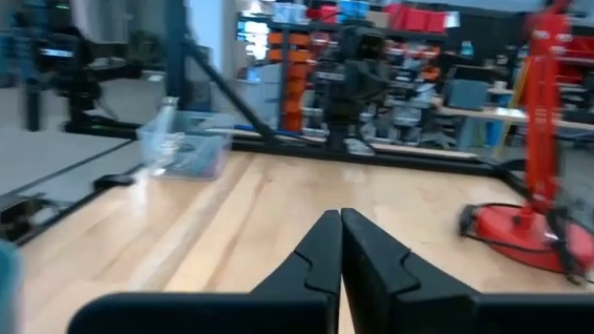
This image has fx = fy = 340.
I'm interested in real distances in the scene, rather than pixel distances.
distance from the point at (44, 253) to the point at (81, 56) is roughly 580 millimeters
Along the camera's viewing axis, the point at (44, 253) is 365 millimeters out.
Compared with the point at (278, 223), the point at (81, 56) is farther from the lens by 304 millimeters.
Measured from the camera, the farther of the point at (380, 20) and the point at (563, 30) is the point at (380, 20).
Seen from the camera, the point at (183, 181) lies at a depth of 566 millimeters.
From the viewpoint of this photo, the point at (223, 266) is 373 millimeters away.
